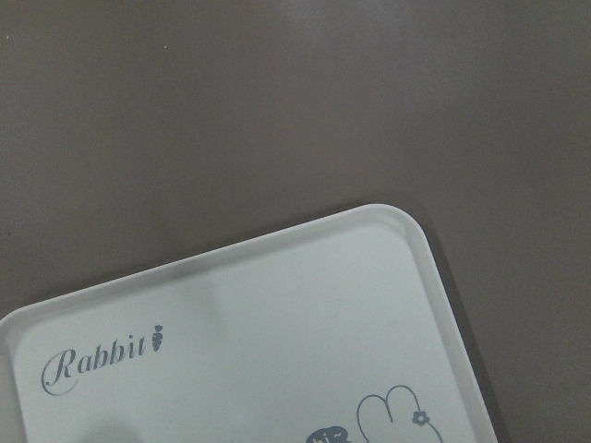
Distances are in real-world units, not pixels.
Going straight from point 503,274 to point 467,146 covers 3.8 inches.
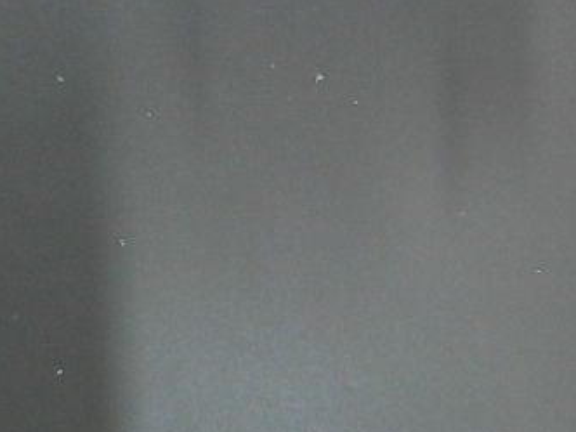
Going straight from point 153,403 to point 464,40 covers 7.7 inches.
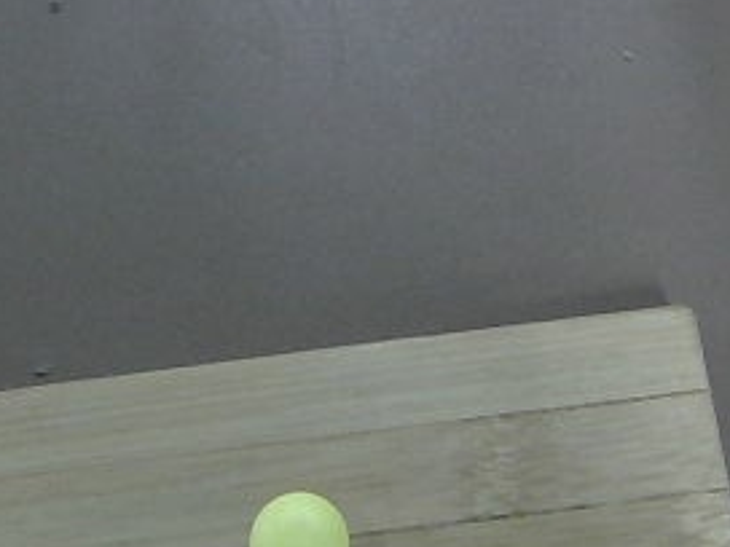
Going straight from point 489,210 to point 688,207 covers 2.0 inches.
